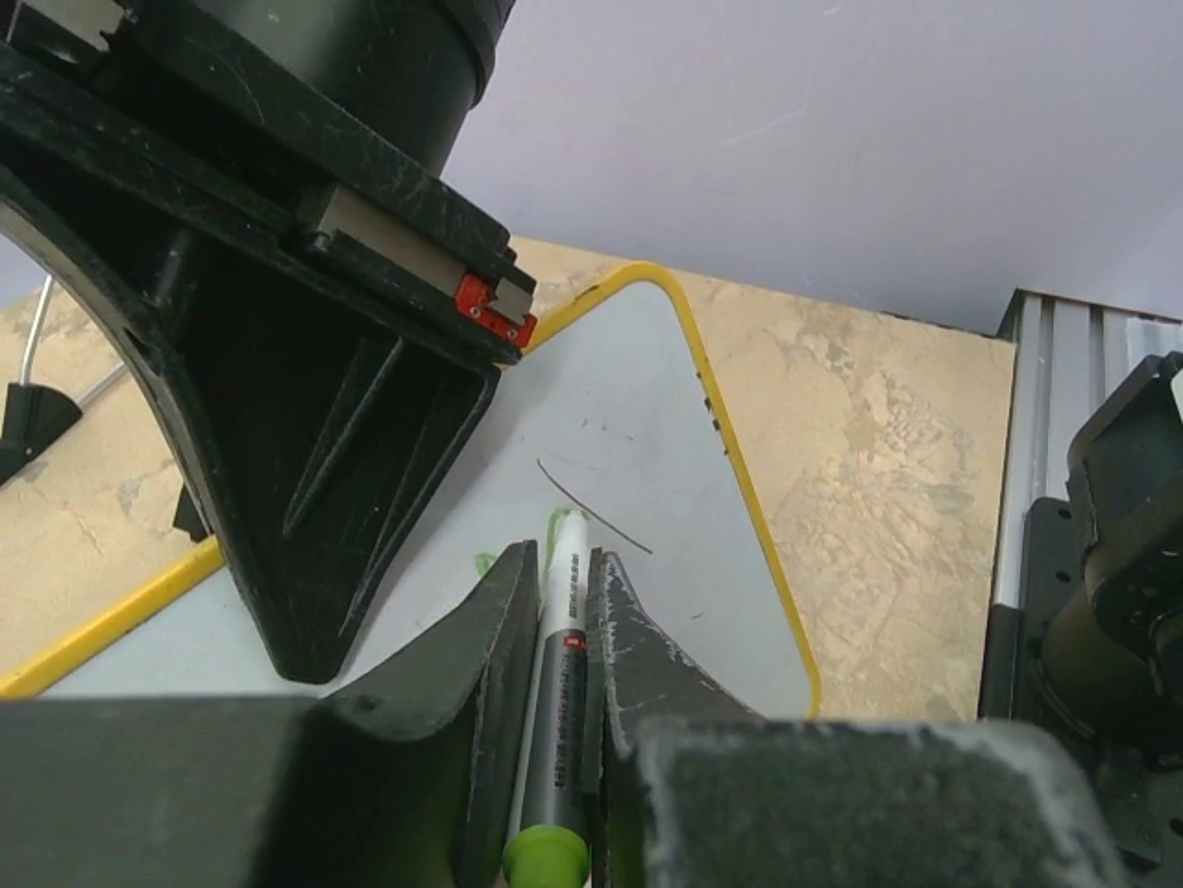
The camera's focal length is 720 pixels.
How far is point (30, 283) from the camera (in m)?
0.56
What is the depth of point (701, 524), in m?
0.25
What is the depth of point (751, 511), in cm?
26.6
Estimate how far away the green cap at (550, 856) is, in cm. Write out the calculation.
True size ≈ 1.0 cm
Edges: (503, 856), (588, 856)
Size in pixels = 588 − 503 = 85 px
Depth = focal length × true size / size in pixels = 720 × 1.0 / 85 = 8.5 cm
